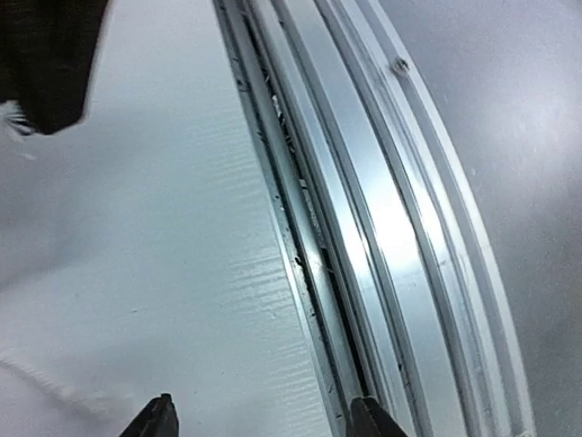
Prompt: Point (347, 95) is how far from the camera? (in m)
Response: 0.218

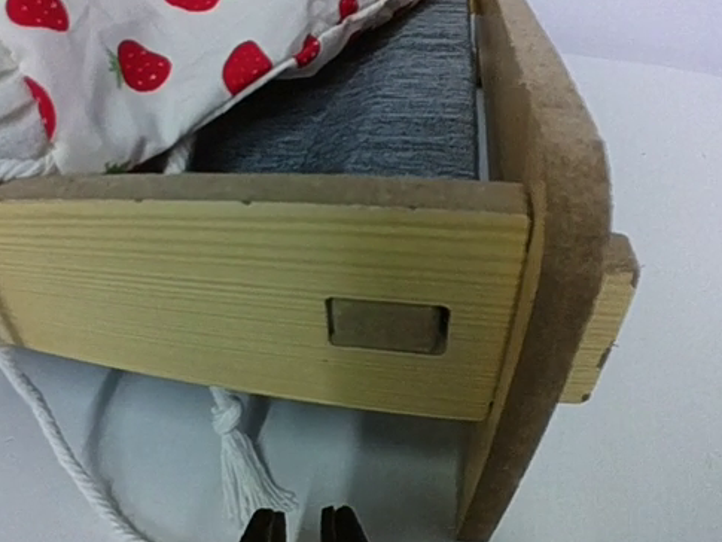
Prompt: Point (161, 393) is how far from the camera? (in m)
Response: 0.172

